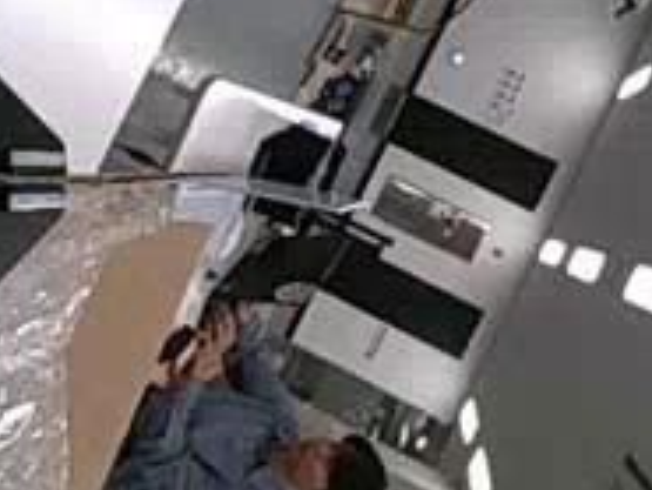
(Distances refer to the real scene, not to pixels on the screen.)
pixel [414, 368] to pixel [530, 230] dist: 1.98m
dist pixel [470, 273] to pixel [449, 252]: 0.35m
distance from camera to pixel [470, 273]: 8.36m
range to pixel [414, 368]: 8.52m
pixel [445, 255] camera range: 8.31m
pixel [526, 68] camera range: 7.94m
